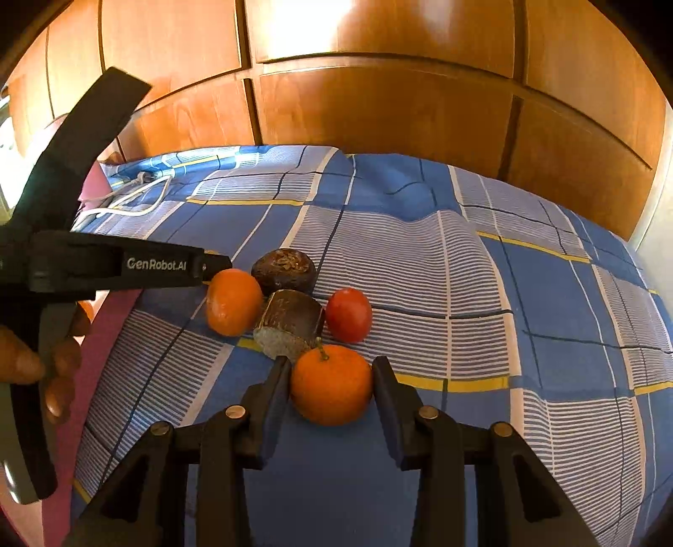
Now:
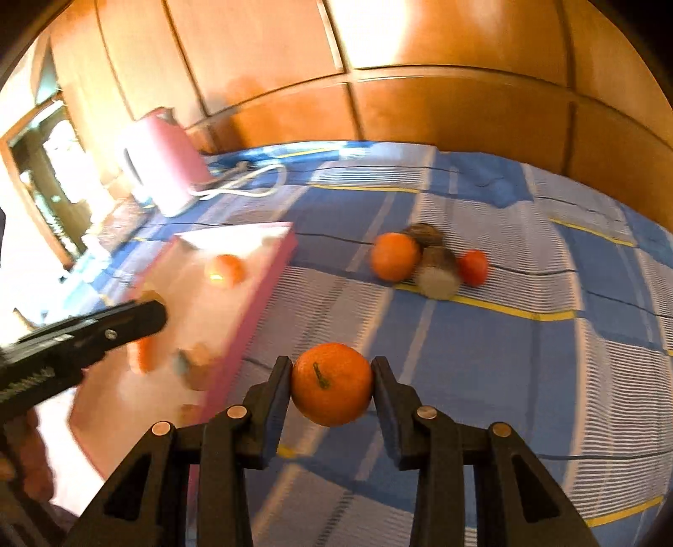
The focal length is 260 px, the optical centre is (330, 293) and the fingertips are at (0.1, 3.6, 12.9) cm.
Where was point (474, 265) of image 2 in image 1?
[350, 313]
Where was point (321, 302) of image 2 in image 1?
[154, 363]
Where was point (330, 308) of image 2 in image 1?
[161, 372]
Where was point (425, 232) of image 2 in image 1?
[283, 265]
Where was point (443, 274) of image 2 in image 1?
[283, 336]
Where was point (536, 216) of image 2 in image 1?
[458, 231]
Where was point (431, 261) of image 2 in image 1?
[269, 318]
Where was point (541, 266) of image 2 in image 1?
[460, 305]
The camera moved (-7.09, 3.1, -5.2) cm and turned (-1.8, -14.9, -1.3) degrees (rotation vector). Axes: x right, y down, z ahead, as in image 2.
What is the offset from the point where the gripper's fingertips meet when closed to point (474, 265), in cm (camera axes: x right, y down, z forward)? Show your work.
Same point in image 1: (350, 313)
Lens distortion: too large to triangulate
Depth ≈ 18.1 cm
Right of the camera ≈ 11.4 cm
Down from the camera ≈ -2.3 cm
From the fingertips = (right, down, depth) - fingertips = (11.4, -2.3, 18.1) - (0.1, 3.6, 12.9) = (11.3, -5.9, 5.2) cm
Between the fingers? no
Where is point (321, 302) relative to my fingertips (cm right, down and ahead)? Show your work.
Same point in image 1: (154, 363)
Lens distortion: too large to triangulate
Depth ≈ 21.7 cm
Right of the camera = (x - centre x) × depth / focal length = (321 - 330) × 21.7 / 260 = -0.8 cm
Down from the camera = (y - centre y) × depth / focal length = (302 - 293) × 21.7 / 260 = 0.8 cm
From the fingertips = (right, down, depth) - fingertips = (-0.8, 0.8, 21.7) - (0.1, 3.6, 12.9) = (-0.9, -2.8, 8.8) cm
Between the fingers? no
